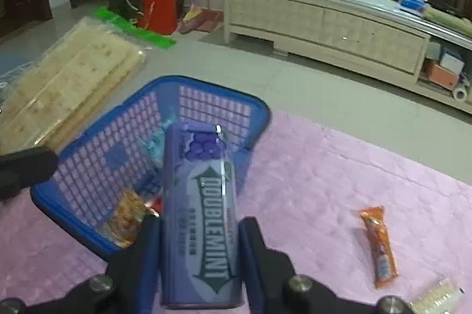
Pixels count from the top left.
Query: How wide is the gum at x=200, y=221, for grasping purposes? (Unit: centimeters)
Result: 2.8cm
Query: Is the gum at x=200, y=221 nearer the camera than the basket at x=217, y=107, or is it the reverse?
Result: the gum
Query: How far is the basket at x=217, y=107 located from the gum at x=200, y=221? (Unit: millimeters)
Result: 327mm
